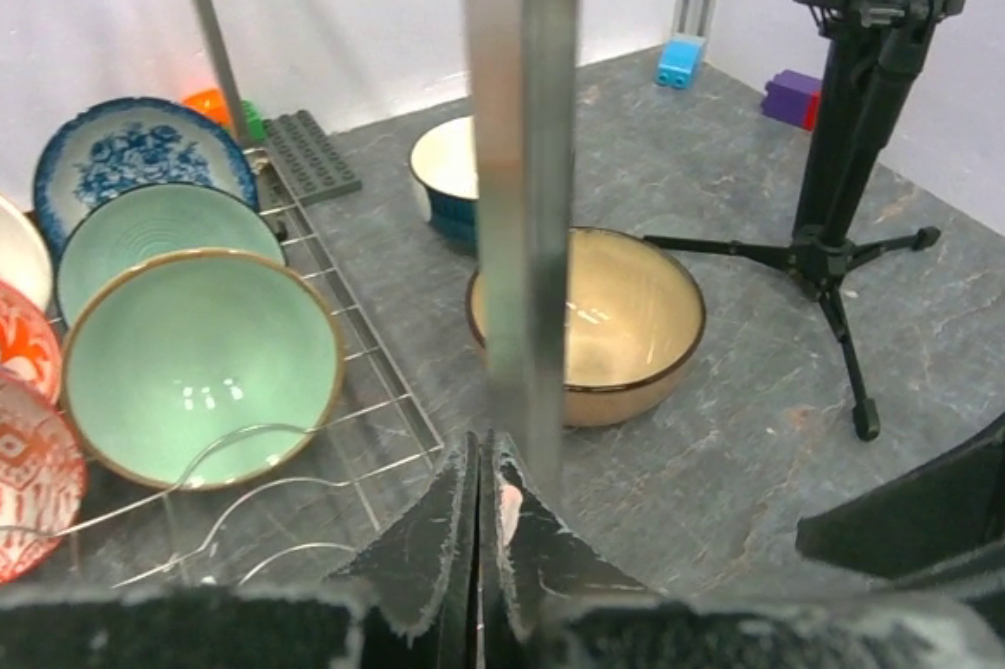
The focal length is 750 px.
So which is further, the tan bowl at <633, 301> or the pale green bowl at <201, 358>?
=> The tan bowl is deeper.
